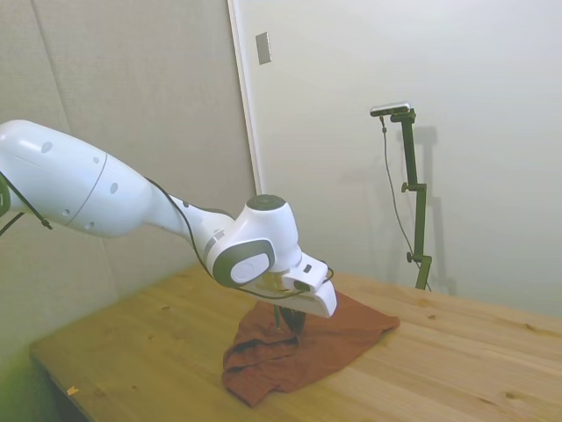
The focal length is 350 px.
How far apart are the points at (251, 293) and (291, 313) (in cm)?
9.9
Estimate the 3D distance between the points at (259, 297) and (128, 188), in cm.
40.0
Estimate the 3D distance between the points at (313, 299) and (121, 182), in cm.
40.8
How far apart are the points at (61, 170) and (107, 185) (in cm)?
5.1
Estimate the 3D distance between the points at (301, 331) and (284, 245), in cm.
25.1
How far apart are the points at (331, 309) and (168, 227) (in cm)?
34.1
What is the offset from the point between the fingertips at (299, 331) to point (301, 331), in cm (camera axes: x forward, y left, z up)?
-2.4, -0.4, 0.8
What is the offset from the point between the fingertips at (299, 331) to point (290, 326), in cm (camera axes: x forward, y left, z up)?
-1.4, 2.0, 1.7
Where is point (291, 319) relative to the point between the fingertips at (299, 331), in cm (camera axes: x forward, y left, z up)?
-2.6, 1.9, 3.6
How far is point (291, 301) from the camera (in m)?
0.709
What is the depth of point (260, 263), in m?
0.589
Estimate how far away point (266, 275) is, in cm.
66.0
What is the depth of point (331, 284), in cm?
67.3
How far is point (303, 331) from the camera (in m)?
0.767
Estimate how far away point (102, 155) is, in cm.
45.0
